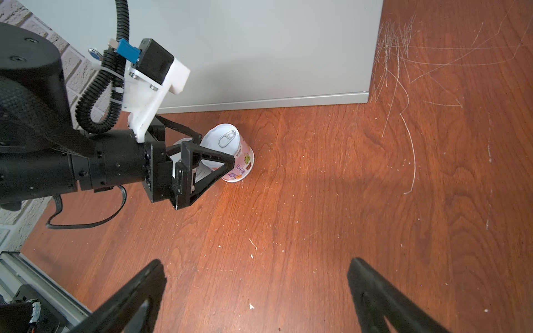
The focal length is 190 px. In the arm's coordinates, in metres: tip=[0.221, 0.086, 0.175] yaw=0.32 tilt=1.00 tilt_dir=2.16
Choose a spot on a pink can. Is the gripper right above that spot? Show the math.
Pink can: at (242, 164)
Spot straight below the gripper: (306, 266)
Gap right in the image: about -0.081 m
Gap up in the image: about 0.140 m
Image right, in the arm's axes = (cos(yaw), sin(yaw)) = (cos(0.32), sin(0.32)) = (0.949, 0.315)
Image up, in the arm's axes = (-sin(yaw), cos(yaw)) = (-0.315, 0.949)
Move = gap right * image right + gap up * image up = -0.081 * (0.949, 0.315) + 0.140 * (-0.315, 0.949) = (-0.121, 0.107) m
Target = tip + move = (0.221, 0.086) + (-0.121, 0.107) = (0.100, 0.193) m
Distance to move = sqrt((-0.121)^2 + 0.107^2) = 0.162 m
Lined up (within 0.02 m)? 0.162 >= 0.02, so no
